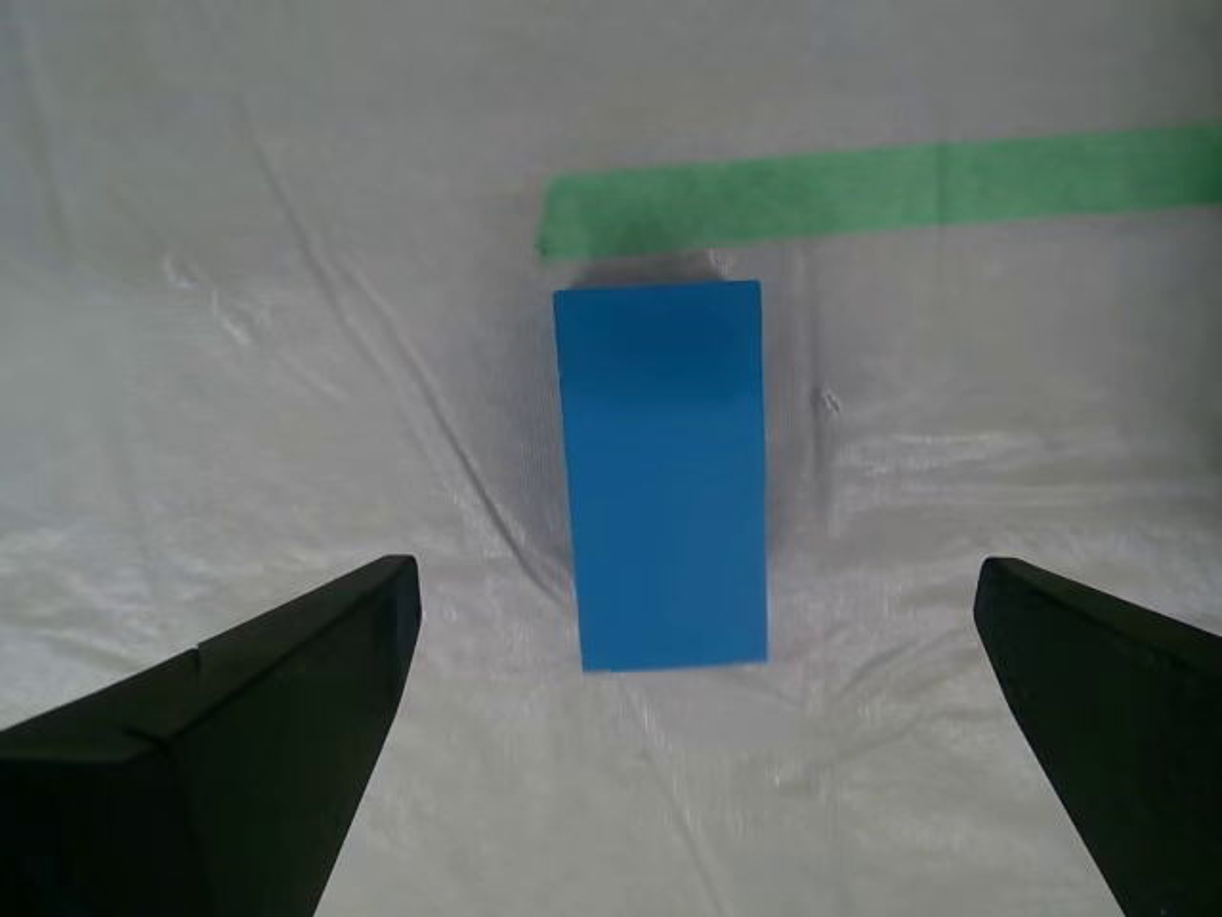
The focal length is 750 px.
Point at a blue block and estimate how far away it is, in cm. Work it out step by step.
Pixel: (659, 362)
Endpoints: (657, 287), (674, 665)
Apparent size = sqrt((674 - 657)^2 + (665 - 287)^2) = 378 px
Actual size ≈ 7.8 cm
Distance = focal length * actual size / apparent size = 750 * 7.8 / 378 = 15.5 cm
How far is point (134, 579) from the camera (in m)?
0.187
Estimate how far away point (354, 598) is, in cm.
8.7
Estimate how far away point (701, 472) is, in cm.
15.0
